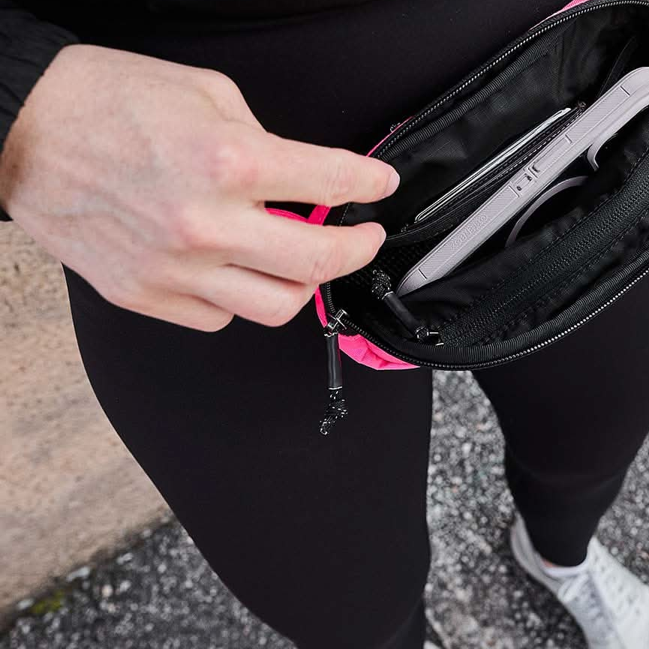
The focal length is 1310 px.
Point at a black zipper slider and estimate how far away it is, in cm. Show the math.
Pixel: (334, 374)
Endpoints: (327, 434), (338, 308)
Span in pixels = √((338 − 327)² + (434 − 308)²) = 126 px
Physical span ≈ 5.3 cm
Depth = focal length × physical span / span in pixels = 1310 × 5.3 / 126 = 55.1 cm
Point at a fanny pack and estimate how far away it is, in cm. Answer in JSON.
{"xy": [581, 216], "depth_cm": 58.5}
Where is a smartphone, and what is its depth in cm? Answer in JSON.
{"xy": [539, 172], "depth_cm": 56.3}
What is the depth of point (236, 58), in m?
0.51
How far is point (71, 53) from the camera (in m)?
0.47
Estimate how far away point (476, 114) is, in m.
0.55
